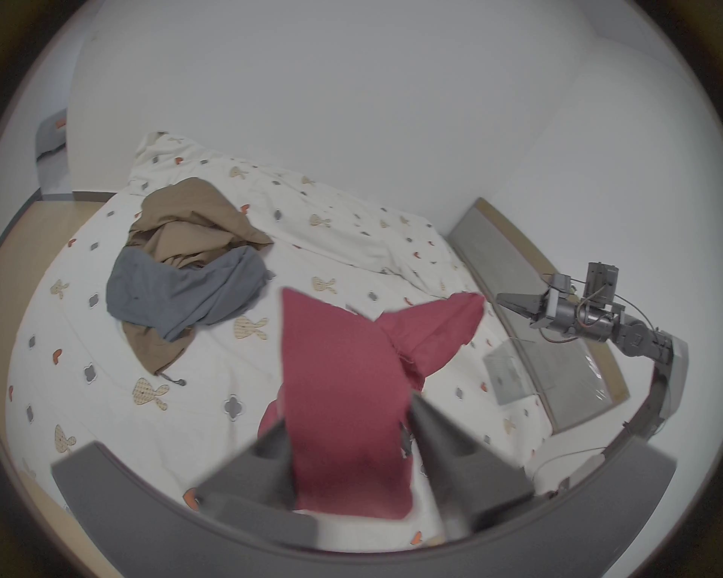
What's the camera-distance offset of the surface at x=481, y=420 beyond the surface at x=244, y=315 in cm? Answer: About 7.7 centimeters
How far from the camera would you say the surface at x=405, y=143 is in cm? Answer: About 89.2 centimeters
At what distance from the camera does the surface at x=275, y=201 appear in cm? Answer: About 67.4 centimeters
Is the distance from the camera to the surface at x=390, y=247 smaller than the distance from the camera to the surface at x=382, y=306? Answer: No
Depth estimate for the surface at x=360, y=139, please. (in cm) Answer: About 84.7 centimeters
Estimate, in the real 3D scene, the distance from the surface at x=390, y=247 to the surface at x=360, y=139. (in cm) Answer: About 61.5 centimeters
